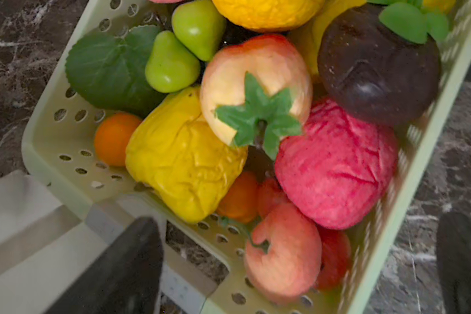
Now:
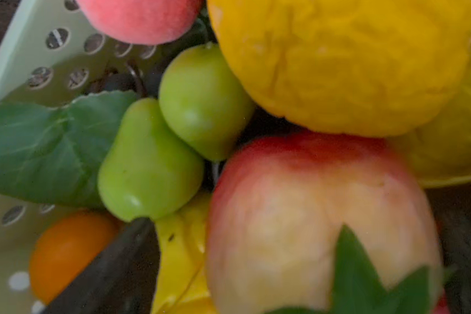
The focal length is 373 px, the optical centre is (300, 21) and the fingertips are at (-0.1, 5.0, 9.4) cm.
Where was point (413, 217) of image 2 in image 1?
[286, 69]
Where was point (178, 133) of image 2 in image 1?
[186, 44]
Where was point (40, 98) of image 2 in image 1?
[104, 38]
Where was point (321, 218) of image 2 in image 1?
[241, 70]
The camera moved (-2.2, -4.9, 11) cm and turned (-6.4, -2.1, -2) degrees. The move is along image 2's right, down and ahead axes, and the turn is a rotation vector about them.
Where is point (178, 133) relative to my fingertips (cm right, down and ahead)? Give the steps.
Match in image 1: (186, 44)
Lens distortion: small
Corrected for the turn = (186, 44) rotated by (6.4, 2.1, 2) degrees = (201, -1)
Shift in y = -1 - 133 = -134 px
Pixels from centre = -1 - 21 = -22 px
Depth = (focal length * move down - pixels from centre * move ahead) / shift = (373 * (-4.9) - (-22) * 11) / (-134) = (-1827.7 - (-242)) / (-134) = -1585.7 / (-134) = 11.8 cm
Right of the camera ~ -3.9 cm
Down from the camera ~ 3.3 cm
From the fingertips = (right, down, depth) - fingertips = (-3.9, 3.3, 11.8) - (-0.1, 5.0, 9.4) = (-3.8, -1.7, 2.4) cm
Would the fingertips close on that exact spot? no
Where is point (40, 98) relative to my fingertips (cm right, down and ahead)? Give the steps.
Match in image 1: (104, 38)
Lens distortion: small
Corrected for the turn = (104, 38) rotated by (6.4, 2.1, 2) degrees = (121, -10)
Shift in y = -10 - 98 = -108 px
Pixels from centre = -10 - 21 = -31 px
Depth = (focal length * move down - pixels from centre * move ahead) / shift = (373 * (-4.9) - (-31) * 11) / (-108) = (-1827.7 - (-341)) / (-108) = -1486.7 / (-108) = 13.8 cm
Right of the camera ~ -9.6 cm
Down from the camera ~ 2.7 cm
From the fingertips = (right, down, depth) - fingertips = (-9.6, 2.7, 13.8) - (-0.1, 5.0, 9.4) = (-9.5, -2.3, 4.4) cm
Would the fingertips close on that exact spot? no
